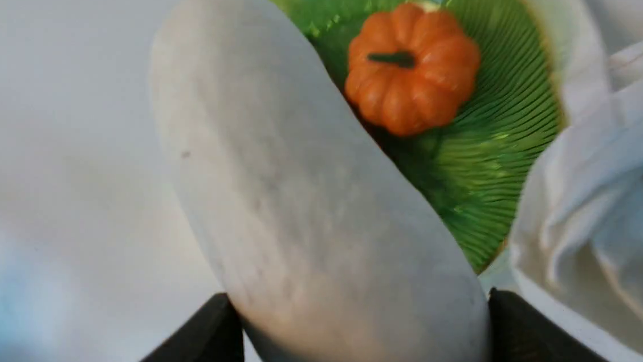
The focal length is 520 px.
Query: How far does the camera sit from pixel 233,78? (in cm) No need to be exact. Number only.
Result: 10
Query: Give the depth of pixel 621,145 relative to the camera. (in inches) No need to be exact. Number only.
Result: 10
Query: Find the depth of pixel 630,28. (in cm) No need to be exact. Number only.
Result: 30
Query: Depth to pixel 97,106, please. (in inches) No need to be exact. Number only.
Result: 17
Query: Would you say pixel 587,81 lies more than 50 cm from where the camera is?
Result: No.
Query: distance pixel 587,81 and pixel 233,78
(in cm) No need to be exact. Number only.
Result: 25
